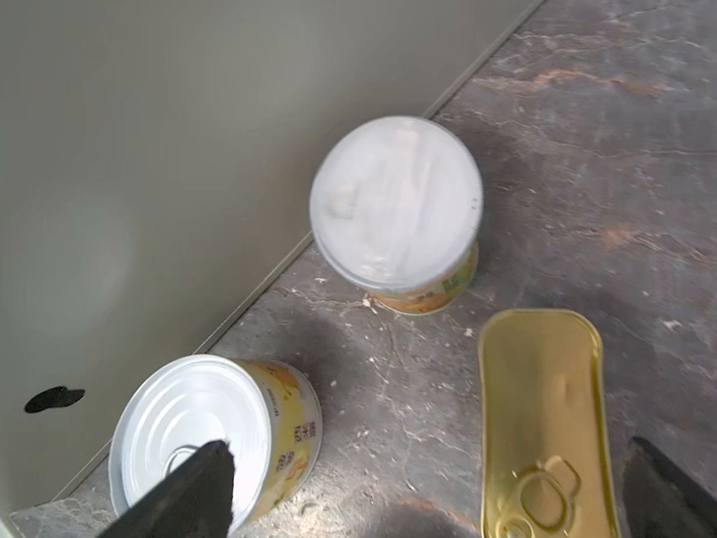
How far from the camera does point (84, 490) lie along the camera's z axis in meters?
0.279

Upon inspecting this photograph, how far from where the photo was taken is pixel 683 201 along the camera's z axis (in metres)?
0.216

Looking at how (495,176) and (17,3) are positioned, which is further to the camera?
(495,176)

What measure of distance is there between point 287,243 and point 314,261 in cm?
2.3

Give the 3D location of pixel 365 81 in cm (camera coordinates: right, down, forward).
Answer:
(0.5, -9.1, 20.8)

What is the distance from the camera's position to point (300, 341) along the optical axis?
0.264m

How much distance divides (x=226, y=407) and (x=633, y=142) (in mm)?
269

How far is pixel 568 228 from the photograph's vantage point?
23.2cm

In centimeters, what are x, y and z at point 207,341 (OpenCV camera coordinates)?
(-8.8, 4.0, 27.1)

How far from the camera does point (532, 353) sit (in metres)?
0.180

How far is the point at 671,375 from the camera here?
201mm

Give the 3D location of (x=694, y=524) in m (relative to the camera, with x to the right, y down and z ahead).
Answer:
(0.057, 0.041, 0.064)

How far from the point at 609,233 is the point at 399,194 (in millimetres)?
142

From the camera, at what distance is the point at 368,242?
17.6 cm

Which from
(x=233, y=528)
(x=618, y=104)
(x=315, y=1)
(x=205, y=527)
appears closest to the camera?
(x=205, y=527)

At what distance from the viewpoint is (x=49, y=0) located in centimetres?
11.2

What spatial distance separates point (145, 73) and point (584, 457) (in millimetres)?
212

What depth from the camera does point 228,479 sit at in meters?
0.101

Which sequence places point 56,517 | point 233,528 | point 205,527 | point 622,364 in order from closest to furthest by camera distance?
point 205,527 < point 233,528 < point 622,364 < point 56,517

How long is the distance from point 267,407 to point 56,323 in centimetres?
8.8

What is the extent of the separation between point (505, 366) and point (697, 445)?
11.6 centimetres

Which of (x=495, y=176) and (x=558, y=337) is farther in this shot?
(x=495, y=176)

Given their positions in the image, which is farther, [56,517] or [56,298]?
[56,517]
